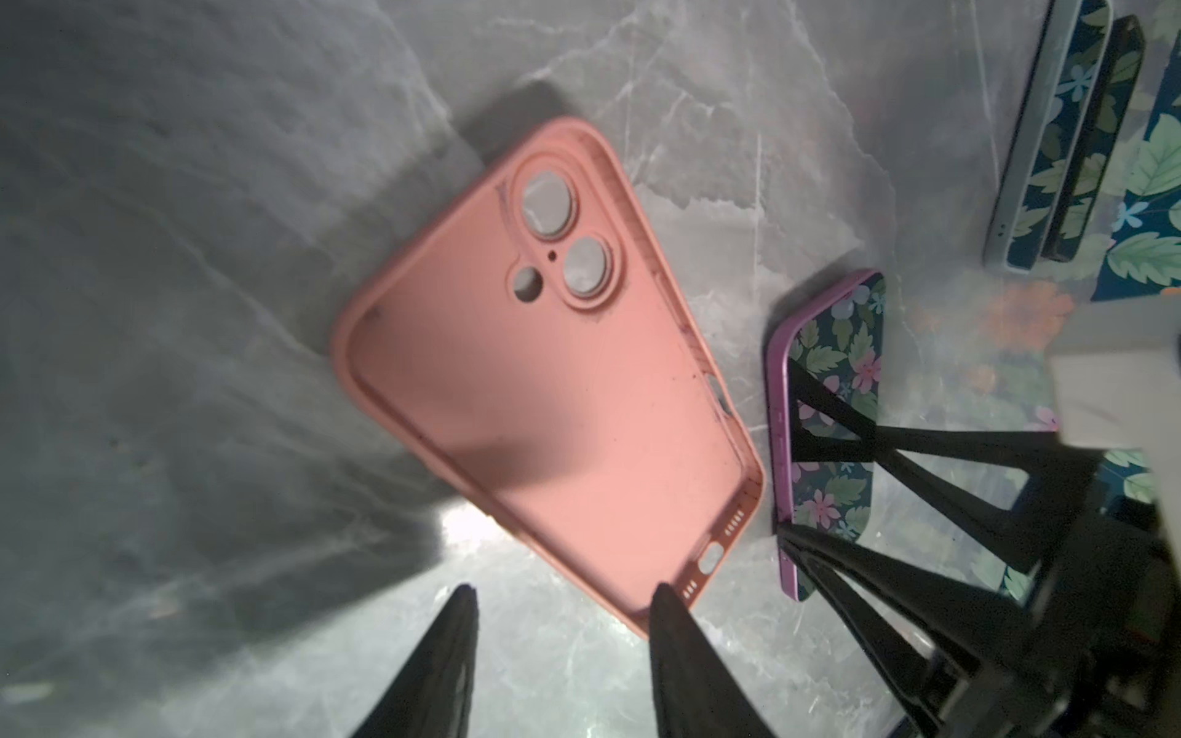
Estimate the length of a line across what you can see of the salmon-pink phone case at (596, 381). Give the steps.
True span ≈ 8.1 cm
Edges: (468, 498), (684, 301)
Apparent span = sqrt((684 - 468)^2 + (498 - 301)^2) = 292 px
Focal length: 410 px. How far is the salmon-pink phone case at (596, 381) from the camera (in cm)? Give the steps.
Distance from the camera = focal length * true span / apparent span = 410 * 8.1 / 292 = 11.4 cm
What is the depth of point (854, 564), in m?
0.158
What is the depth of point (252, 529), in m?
0.082
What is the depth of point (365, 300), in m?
0.078
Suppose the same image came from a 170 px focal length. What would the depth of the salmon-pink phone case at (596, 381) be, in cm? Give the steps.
Distance from the camera = focal length * true span / apparent span = 170 * 8.1 / 292 = 4.7 cm
